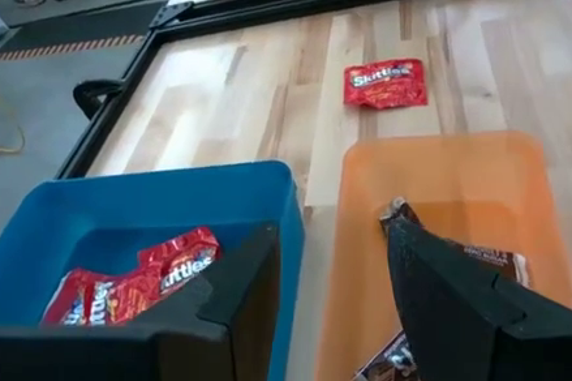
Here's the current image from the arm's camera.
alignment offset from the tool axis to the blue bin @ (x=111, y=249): Left 18.6 cm, down 15.6 cm
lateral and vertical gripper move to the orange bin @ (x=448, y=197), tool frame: Right 10.9 cm, down 8.3 cm
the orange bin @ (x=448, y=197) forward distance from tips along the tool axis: 20.7 cm
